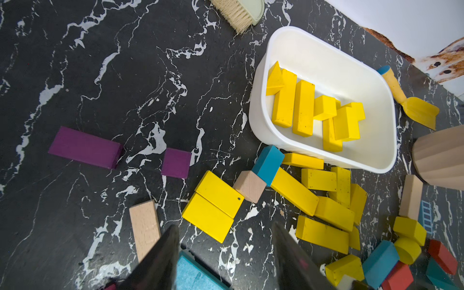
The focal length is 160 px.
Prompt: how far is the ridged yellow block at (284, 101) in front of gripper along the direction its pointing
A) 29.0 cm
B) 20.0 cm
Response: B) 20.0 cm

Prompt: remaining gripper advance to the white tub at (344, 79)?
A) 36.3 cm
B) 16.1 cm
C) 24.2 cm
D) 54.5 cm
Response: C) 24.2 cm

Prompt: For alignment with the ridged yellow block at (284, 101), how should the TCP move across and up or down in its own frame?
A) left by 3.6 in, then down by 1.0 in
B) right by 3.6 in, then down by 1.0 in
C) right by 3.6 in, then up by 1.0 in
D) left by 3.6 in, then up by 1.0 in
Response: C) right by 3.6 in, then up by 1.0 in

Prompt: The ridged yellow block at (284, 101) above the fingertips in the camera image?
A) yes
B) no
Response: A) yes

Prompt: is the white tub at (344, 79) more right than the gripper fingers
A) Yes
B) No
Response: A) Yes

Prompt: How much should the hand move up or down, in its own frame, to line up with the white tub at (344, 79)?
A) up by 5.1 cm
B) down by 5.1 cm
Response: A) up by 5.1 cm

